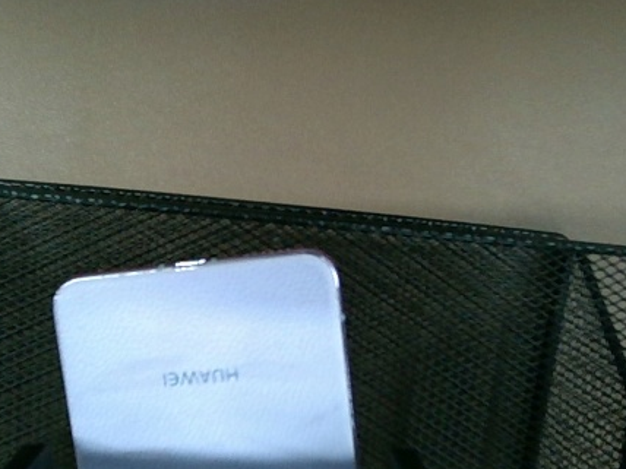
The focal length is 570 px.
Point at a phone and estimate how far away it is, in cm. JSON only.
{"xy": [208, 415], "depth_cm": 14.0}
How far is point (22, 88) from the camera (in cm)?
22.8
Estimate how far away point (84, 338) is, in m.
0.139
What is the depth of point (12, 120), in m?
0.229
